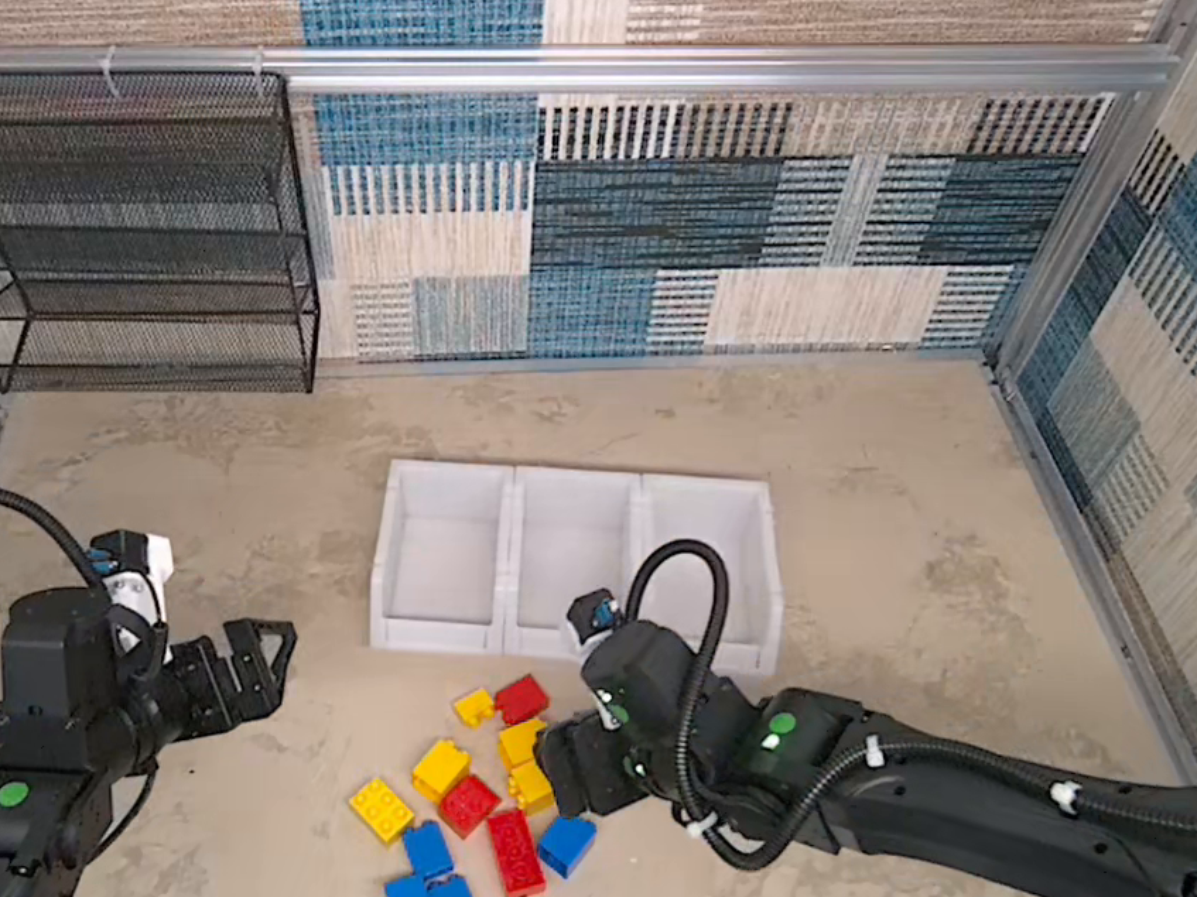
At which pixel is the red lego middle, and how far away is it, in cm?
(465, 805), 89.1 cm
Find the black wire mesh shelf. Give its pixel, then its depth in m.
(82, 232), 1.113 m
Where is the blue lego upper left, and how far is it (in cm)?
(427, 846), 88.1 cm
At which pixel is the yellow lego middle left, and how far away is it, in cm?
(443, 766), 90.2 cm
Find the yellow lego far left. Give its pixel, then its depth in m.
(382, 810), 0.887 m
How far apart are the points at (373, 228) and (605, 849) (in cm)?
65.2
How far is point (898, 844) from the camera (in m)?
0.57
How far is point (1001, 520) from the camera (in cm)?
109.4
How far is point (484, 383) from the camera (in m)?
1.22
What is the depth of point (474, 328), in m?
1.23
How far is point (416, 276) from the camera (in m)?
1.18
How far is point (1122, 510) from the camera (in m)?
1.07
